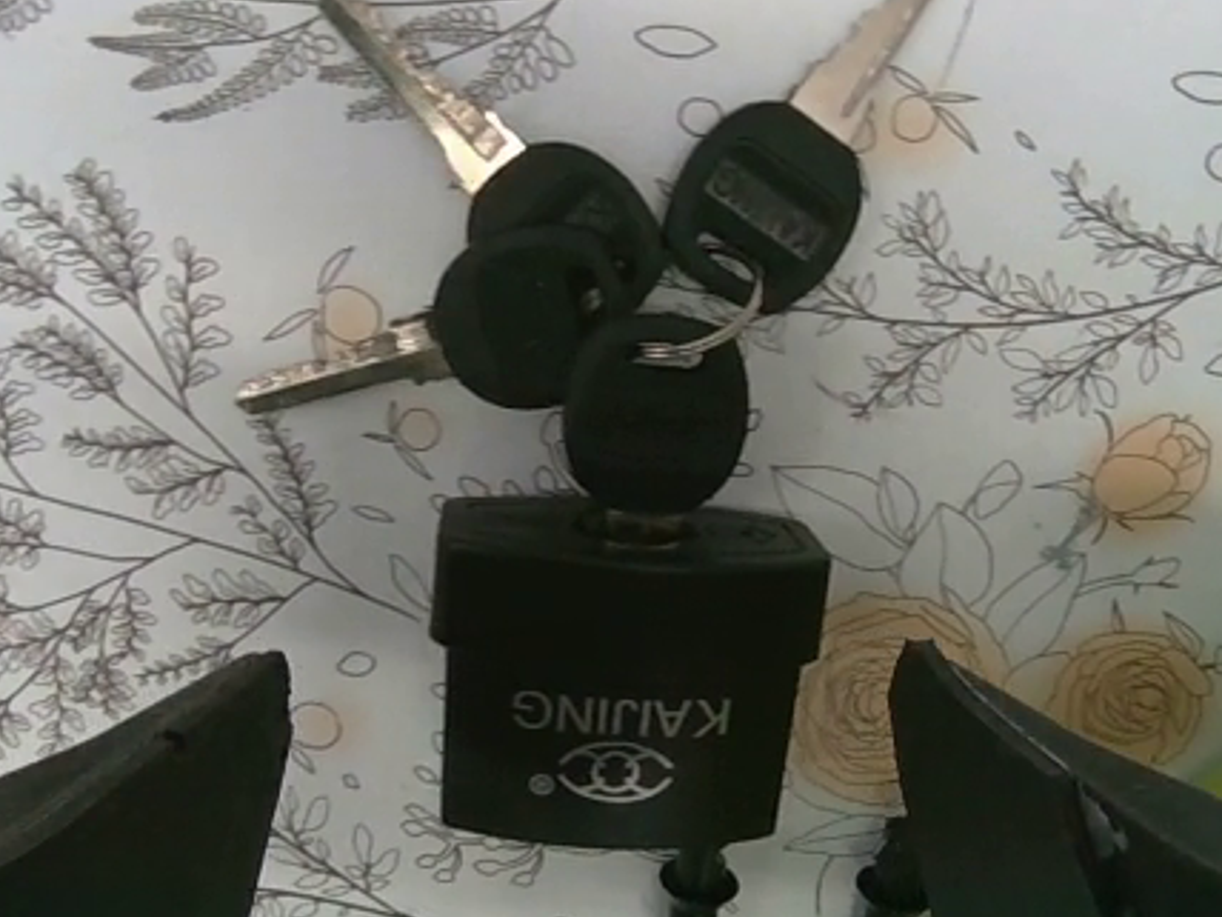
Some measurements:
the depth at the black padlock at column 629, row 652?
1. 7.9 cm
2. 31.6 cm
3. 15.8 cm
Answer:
3.
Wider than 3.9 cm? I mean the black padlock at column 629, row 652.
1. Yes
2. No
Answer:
1.
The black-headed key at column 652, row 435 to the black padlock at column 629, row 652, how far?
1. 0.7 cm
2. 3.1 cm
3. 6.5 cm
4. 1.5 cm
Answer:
2.
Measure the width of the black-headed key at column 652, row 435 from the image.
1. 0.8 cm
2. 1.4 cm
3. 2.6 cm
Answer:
3.
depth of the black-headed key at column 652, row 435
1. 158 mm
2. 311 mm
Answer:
1.
